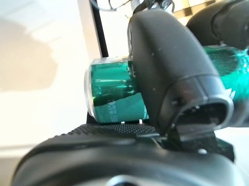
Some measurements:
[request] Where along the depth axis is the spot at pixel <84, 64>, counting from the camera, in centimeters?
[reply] Maybe 34 cm.
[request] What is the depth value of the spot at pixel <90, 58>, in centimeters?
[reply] Roughly 33 cm from the viewpoint.
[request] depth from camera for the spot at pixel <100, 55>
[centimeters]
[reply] Maybe 33 cm.
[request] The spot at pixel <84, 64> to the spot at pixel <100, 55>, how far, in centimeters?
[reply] approx 5 cm
